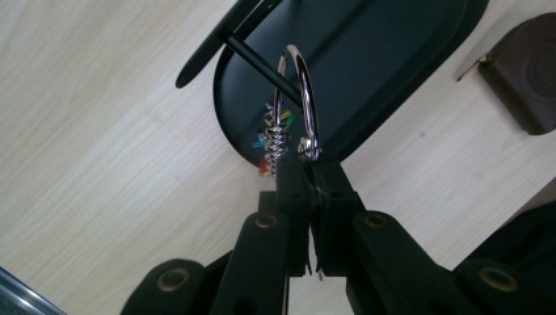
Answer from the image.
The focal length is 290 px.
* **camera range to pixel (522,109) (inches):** 11.4
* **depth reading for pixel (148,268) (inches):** 11.8
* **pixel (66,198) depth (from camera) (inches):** 11.1
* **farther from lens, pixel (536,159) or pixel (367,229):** pixel (536,159)
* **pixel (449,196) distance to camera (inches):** 12.5
